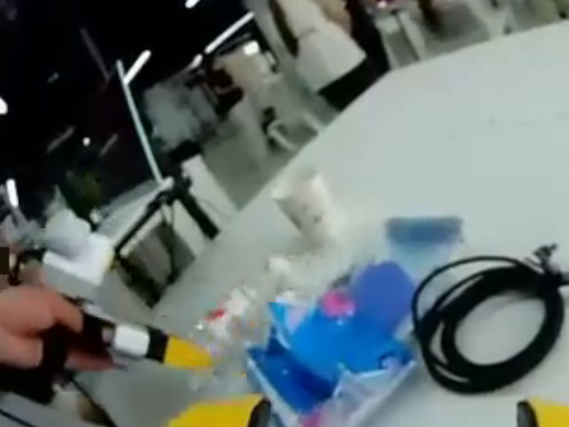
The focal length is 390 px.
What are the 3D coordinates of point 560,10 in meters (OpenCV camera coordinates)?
(1.808, -1.457, 1.951)

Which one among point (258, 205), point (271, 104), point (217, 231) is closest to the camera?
point (258, 205)

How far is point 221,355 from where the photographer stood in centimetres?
37.4

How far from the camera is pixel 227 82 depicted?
4.284m

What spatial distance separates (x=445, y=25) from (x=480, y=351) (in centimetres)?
248.9

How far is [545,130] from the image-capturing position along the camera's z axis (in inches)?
15.53

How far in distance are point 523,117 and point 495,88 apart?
0.170 m

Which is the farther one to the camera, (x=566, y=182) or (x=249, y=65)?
(x=249, y=65)

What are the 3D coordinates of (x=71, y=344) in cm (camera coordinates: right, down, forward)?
(-21.3, 12.0, 32.6)

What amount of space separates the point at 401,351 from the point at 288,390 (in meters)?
0.091

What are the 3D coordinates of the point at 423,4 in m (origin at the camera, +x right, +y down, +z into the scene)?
(0.791, -1.306, 2.075)

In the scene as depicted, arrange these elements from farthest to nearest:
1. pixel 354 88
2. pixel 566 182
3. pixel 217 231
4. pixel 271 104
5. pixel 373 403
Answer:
pixel 271 104, pixel 354 88, pixel 217 231, pixel 566 182, pixel 373 403

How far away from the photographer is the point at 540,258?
0.239 m

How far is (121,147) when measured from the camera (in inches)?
28.97

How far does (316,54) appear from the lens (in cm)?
207.6

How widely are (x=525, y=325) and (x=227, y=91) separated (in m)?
4.428

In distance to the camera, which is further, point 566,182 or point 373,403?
point 566,182

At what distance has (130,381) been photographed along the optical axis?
503 mm

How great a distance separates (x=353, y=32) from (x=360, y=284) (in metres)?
2.150

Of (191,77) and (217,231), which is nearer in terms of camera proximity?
(217,231)

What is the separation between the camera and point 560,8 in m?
1.943

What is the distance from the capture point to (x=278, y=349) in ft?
1.013

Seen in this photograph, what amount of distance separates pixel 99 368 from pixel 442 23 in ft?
8.348
